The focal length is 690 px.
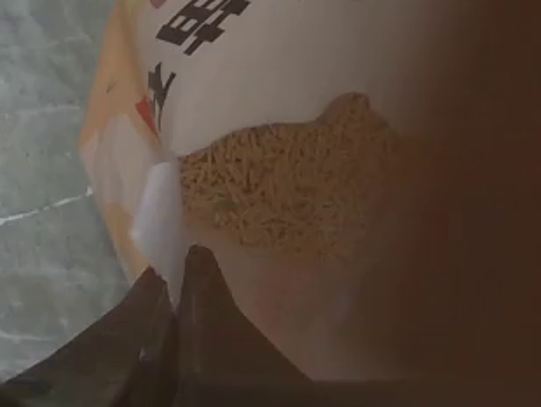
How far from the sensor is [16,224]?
294 millimetres

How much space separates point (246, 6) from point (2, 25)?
20.0cm

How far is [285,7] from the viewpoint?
12.2 centimetres

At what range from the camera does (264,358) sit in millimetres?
89

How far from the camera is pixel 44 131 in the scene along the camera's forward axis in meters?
0.29

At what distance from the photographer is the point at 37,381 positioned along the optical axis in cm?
7.9

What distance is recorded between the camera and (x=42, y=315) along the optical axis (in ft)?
0.97

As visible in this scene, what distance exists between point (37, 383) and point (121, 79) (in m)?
0.12

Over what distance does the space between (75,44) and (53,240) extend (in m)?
0.09

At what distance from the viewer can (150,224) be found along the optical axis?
0.15m

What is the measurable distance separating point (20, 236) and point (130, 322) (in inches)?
8.40

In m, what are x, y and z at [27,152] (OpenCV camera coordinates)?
(-0.107, -0.022, 0.293)

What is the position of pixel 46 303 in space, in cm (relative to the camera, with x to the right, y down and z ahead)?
(-9.9, 4.4, 29.6)

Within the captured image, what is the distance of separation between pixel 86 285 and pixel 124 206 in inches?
5.32

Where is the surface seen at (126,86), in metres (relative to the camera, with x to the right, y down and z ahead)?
(-0.040, -0.032, 0.185)

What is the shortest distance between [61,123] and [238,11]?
184mm

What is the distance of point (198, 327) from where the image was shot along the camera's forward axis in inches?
3.88

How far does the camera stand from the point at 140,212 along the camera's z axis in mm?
160
